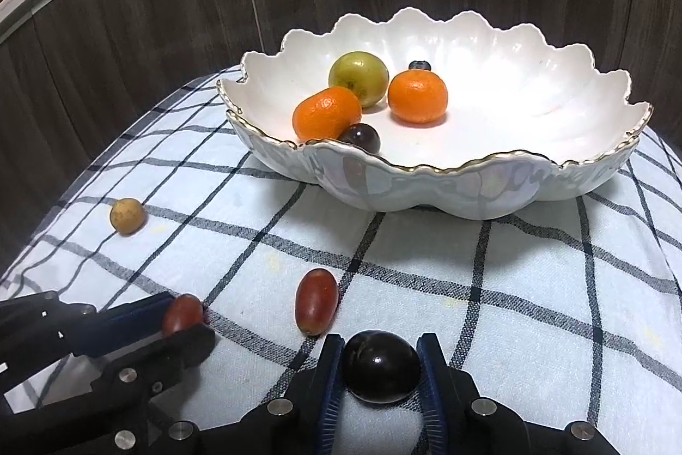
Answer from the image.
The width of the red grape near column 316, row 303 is 0.7 inches.
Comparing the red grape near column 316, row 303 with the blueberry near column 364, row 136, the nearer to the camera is the red grape.
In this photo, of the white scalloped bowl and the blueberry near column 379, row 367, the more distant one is the white scalloped bowl.
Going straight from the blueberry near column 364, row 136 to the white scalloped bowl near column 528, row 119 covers 5.7 inches.
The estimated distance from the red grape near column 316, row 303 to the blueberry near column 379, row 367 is 1.8 inches.
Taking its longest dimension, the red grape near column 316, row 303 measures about 1.1 inches.
